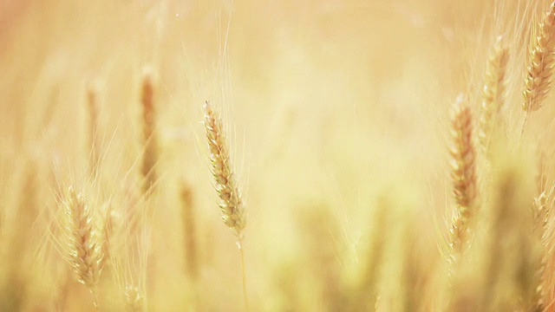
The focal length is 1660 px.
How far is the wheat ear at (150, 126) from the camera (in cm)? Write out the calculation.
Endpoints: (149, 75), (148, 190)
True size ≈ 8.9 cm
Size in the image = √((149 - 148)² + (190 - 75)²) = 115 px
Distance = focal length · true size / size in the image = 1660 · 8.9 / 115 = 128.5 cm
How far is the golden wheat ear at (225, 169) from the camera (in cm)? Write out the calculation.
Endpoints: (205, 102), (239, 237)
True size ≈ 9.9 cm
Size in the image = √((239 - 205)² + (237 - 102)²) = 139 px
Distance = focal length · true size / size in the image = 1660 · 9.9 / 139 = 118.2 cm
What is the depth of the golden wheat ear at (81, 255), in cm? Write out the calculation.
Endpoints: (67, 197), (98, 307)
True size ≈ 8.1 cm
Size in the image = √((98 - 67)² + (307 - 197)²) = 114 px
Distance = focal length · true size / size in the image = 1660 · 8.1 / 114 = 117.9 cm
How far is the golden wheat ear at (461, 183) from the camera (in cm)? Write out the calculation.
Endpoints: (459, 96), (462, 248)
True size ≈ 10.5 cm
Size in the image = √((462 - 459)² + (248 - 96)²) = 152 px
Distance = focal length · true size / size in the image = 1660 · 10.5 / 152 = 114.7 cm
